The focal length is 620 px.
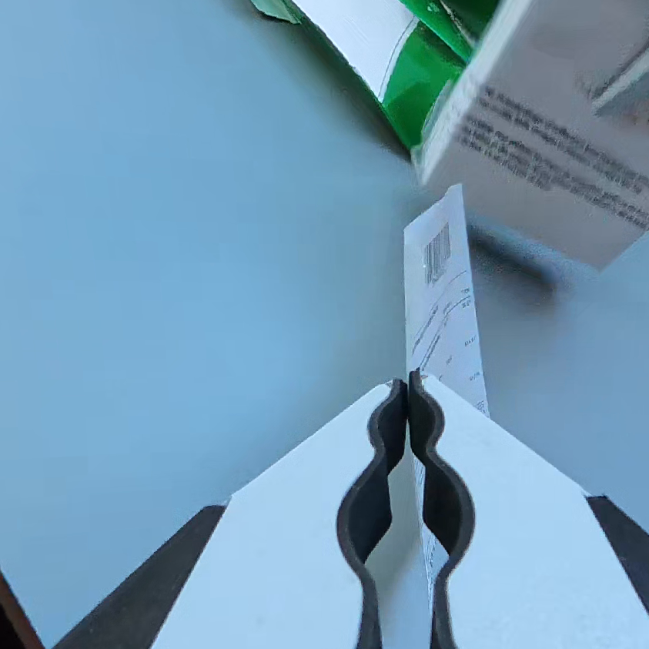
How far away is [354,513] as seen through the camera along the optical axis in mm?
94

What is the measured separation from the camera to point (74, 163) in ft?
0.892

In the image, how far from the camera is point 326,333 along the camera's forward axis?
0.256 m

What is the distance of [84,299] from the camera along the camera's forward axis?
0.752ft

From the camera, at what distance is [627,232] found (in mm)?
289

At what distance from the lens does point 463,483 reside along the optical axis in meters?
0.094

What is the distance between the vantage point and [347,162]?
0.342m
